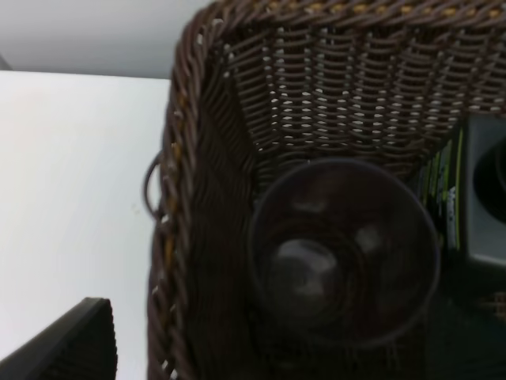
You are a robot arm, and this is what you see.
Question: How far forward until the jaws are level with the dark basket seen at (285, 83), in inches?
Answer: 6 inches along the approach axis.

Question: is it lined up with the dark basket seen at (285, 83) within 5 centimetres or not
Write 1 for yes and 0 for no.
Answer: 1

